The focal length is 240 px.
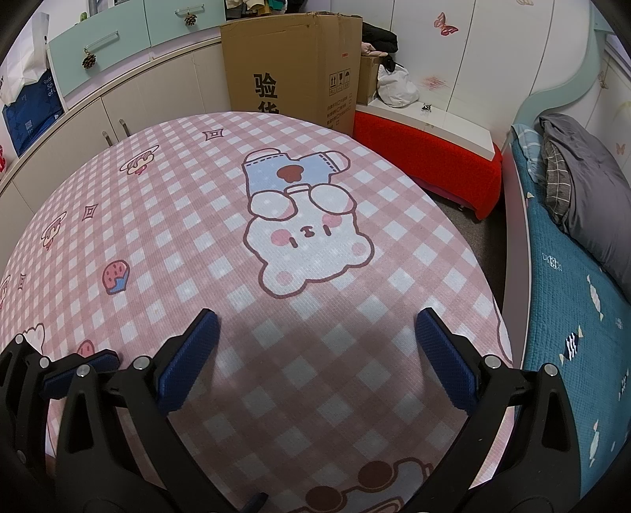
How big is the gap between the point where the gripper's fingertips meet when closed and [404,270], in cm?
5.4

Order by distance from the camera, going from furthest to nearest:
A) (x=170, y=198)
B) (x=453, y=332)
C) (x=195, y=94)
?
1. (x=195, y=94)
2. (x=170, y=198)
3. (x=453, y=332)

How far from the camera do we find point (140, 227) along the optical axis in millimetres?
152

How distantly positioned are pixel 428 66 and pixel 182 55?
3.712 ft

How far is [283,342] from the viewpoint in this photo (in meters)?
0.110

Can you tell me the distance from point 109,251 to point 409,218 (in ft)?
0.736

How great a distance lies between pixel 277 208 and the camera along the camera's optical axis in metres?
0.161

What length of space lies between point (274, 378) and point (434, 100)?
1419mm

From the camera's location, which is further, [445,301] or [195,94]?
[195,94]

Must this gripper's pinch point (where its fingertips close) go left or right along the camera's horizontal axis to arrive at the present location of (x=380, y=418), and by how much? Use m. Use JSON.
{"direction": "right", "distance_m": 0.028}

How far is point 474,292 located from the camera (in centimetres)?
12.2

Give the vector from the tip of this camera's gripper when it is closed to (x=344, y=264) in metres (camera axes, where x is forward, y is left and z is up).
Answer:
(0.006, -0.015, 0.025)

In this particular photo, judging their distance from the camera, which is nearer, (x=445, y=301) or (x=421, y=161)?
(x=445, y=301)

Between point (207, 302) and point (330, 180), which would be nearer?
point (207, 302)

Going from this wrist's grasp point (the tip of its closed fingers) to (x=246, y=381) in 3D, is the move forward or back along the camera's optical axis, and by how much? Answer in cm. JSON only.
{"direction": "back", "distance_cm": 3.2}

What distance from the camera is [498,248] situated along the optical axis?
98.6cm

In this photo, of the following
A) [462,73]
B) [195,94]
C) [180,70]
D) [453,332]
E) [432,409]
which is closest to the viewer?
[432,409]

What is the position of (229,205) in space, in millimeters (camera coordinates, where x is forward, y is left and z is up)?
(163, 61, 28)

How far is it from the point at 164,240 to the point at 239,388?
0.110m

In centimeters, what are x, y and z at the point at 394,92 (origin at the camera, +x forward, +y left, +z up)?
(94.5, -36.8, 71.1)

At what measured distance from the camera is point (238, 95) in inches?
32.30

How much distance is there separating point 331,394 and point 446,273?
0.094m

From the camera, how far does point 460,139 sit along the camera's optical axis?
870mm

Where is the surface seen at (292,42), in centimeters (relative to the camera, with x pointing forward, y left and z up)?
(56.2, 7.6, 62.4)

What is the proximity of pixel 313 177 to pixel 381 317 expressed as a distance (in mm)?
112

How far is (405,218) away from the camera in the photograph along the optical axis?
0.510ft

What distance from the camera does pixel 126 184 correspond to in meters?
0.184
